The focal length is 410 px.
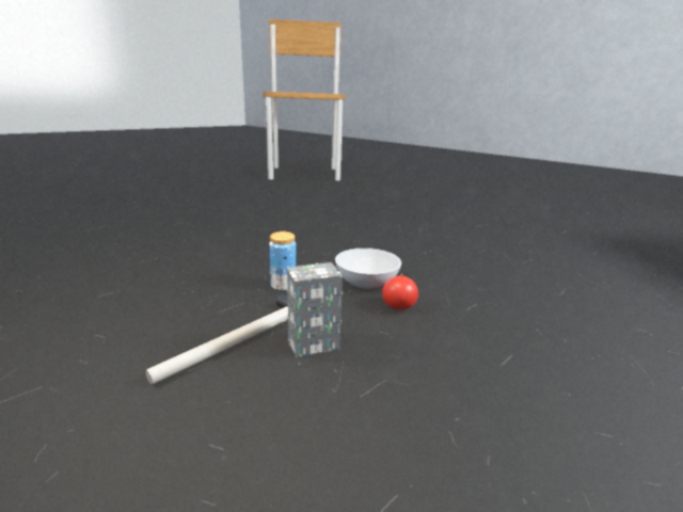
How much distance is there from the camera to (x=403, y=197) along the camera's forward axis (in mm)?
1980

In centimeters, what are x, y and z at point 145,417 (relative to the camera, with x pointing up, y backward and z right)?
(-24.1, -60.6, -29.2)

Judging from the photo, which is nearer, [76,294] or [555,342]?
[555,342]

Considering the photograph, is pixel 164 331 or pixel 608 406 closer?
pixel 608 406

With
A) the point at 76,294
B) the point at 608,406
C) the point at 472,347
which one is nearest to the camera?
the point at 608,406

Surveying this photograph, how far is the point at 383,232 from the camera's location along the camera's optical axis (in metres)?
1.472

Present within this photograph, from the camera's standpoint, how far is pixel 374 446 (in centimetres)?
57.1

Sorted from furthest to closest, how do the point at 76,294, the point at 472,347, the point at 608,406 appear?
the point at 76,294 > the point at 472,347 > the point at 608,406

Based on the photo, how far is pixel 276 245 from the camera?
37.93 inches

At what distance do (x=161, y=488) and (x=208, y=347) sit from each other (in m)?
0.267

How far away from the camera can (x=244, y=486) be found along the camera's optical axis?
0.506m

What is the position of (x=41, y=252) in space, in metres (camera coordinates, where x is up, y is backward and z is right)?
(0.011, -1.189, -0.879)

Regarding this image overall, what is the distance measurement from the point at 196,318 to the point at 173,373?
194 millimetres

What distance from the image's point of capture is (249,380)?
0.693 metres

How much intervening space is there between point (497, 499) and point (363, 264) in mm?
692

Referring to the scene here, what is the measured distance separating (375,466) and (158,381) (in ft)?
1.254

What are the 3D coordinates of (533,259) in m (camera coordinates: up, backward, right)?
(-0.012, -1.264, 0.596)

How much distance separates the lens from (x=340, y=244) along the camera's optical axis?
133.2 cm

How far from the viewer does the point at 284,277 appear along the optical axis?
99.0 centimetres

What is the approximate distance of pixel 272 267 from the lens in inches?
38.95

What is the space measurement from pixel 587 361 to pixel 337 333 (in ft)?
1.576

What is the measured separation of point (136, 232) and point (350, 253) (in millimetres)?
778
